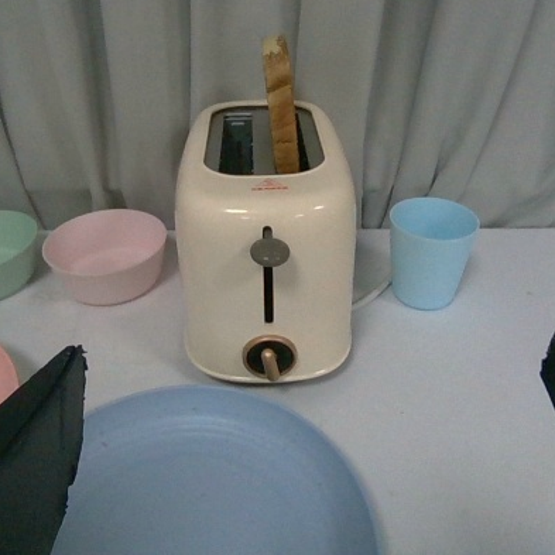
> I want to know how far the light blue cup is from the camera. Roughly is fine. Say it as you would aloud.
forty-six centimetres
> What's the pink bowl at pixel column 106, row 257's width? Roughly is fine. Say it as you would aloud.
eleven centimetres
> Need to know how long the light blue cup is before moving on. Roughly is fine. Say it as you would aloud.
ten centimetres
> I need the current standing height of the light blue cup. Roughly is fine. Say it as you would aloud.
eight centimetres
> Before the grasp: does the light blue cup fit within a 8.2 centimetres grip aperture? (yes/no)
yes
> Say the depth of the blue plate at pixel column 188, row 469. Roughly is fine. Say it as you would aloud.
thirty-six centimetres
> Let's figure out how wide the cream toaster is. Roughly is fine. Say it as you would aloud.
twelve centimetres
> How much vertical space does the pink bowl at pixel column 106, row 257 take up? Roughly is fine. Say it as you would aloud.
four centimetres
